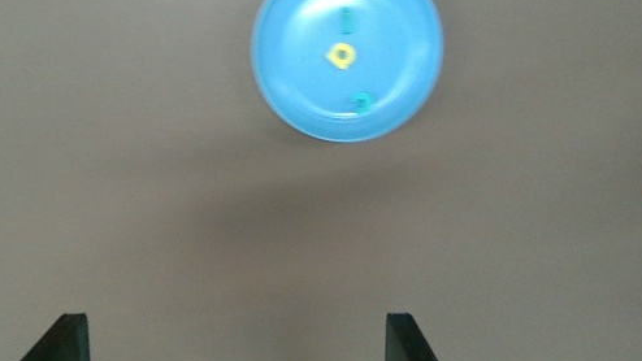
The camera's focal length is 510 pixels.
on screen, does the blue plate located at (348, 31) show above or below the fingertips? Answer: Above.
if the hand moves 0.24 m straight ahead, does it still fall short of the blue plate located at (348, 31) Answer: Yep.
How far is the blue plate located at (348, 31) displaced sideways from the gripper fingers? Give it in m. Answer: Right: 0.093 m.
